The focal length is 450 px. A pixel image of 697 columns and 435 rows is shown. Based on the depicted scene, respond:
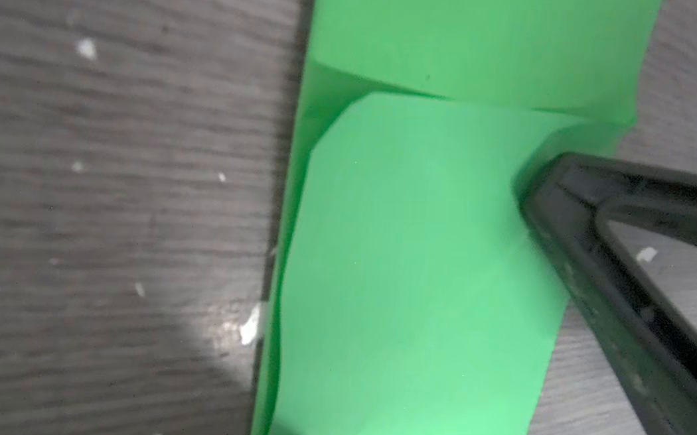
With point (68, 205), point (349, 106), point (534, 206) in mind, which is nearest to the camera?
point (68, 205)

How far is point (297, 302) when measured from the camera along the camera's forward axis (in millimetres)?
82

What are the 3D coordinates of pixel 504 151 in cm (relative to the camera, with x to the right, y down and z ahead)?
(3.2, -1.3, 10.3)

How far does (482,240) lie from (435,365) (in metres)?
0.030

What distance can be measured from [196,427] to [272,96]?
57 mm

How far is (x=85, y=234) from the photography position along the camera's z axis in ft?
0.195

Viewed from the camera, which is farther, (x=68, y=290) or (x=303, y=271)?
(x=303, y=271)

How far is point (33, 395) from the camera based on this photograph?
0.060m

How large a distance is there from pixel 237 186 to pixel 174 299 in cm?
2.0

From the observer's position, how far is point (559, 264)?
104 millimetres

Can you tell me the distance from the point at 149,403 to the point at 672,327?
0.096 metres

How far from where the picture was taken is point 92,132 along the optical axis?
5.7 centimetres

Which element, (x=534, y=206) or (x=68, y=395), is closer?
(x=68, y=395)

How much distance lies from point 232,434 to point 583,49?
0.108m

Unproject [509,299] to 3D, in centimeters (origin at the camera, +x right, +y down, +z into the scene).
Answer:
(4.0, 2.0, 11.9)

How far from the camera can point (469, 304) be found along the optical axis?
11.0 cm

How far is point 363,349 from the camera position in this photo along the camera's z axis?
9.5cm

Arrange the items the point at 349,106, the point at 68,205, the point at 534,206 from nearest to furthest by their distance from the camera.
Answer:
1. the point at 68,205
2. the point at 349,106
3. the point at 534,206

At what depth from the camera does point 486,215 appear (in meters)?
0.105

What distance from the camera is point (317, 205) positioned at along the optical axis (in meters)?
0.080

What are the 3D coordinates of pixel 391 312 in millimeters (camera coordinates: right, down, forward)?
(8, 19, 96)

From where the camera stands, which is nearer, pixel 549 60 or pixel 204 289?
pixel 204 289

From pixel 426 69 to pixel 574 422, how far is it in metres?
0.137
